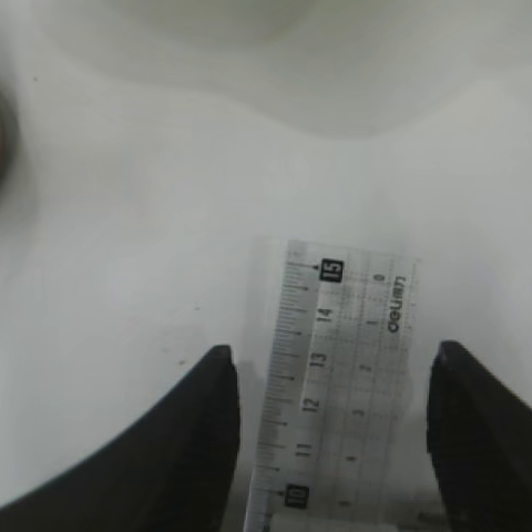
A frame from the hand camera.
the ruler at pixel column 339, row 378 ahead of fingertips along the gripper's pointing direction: 0.2 in
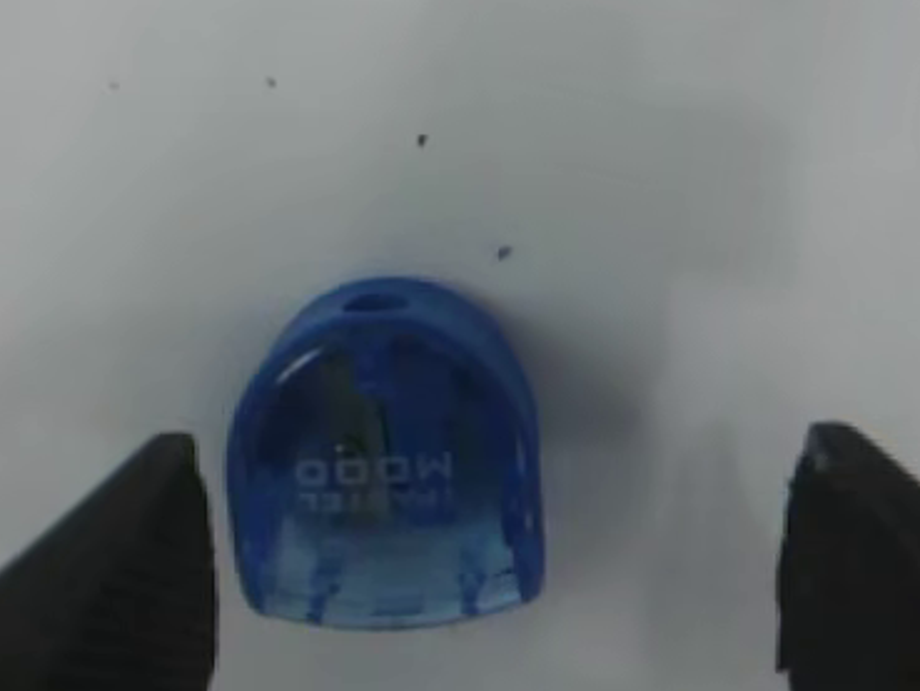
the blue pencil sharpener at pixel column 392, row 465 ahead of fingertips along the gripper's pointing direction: 0.6 in
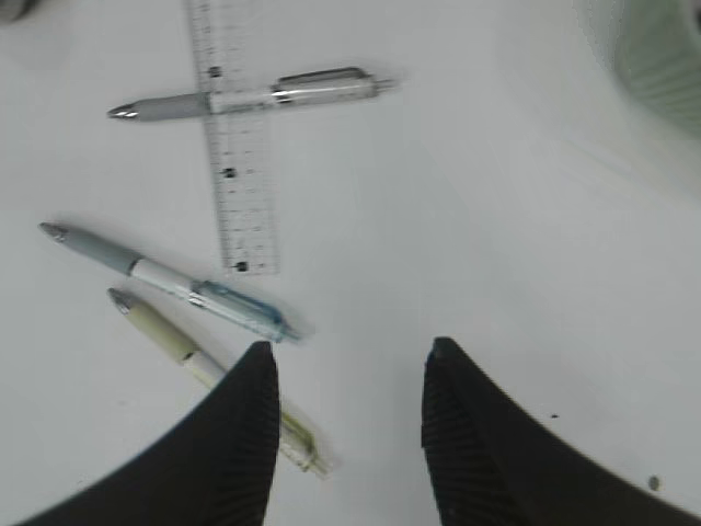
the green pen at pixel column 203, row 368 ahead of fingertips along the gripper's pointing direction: 5.2 in
